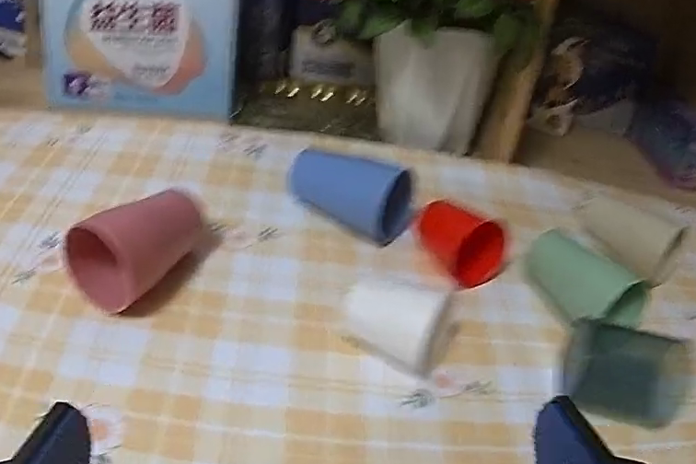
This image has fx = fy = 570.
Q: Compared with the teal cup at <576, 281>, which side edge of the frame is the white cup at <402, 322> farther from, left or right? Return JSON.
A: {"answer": "right"}
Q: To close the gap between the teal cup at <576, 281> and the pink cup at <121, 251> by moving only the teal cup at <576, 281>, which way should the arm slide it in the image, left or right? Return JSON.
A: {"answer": "left"}
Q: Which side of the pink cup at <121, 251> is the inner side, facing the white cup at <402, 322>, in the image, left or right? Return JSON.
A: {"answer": "right"}
